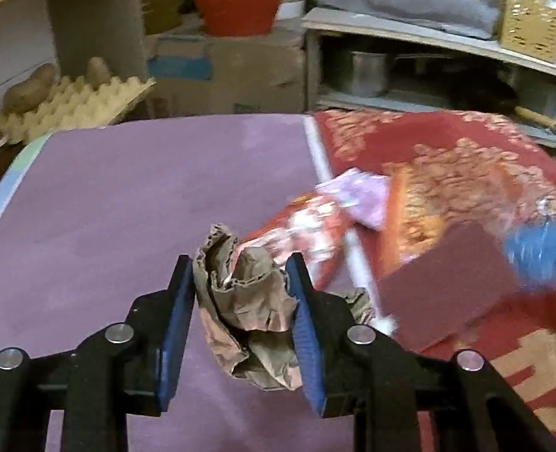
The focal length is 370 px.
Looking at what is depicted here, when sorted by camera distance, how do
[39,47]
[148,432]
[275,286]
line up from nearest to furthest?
1. [275,286]
2. [148,432]
3. [39,47]

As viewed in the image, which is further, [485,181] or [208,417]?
[485,181]

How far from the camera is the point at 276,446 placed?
0.175m

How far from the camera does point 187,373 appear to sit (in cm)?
20.7

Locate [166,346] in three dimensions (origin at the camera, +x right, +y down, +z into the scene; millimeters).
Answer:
(-24, 27, 76)

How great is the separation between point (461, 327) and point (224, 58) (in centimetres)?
65.5

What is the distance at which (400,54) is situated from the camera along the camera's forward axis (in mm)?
854

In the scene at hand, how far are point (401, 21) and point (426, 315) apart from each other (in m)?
0.802

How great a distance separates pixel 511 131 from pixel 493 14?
43.5 cm

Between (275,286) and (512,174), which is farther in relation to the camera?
(512,174)

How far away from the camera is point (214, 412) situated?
0.619ft

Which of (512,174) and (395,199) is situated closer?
(395,199)

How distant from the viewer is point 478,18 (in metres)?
0.669

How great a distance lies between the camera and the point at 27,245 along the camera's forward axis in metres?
0.274

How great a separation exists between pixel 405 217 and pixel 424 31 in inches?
24.81

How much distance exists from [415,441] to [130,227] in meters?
0.293

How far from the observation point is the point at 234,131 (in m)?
0.413

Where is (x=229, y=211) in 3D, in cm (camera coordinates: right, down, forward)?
(-4.2, -1.3, 32.2)

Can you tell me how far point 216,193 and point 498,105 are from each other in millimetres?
760

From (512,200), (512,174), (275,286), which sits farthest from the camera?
(512,174)

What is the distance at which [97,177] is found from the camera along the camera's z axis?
352 millimetres

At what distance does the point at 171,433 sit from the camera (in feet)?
0.578

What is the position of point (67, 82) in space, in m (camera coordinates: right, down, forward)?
(-0.490, -0.326, 0.710)
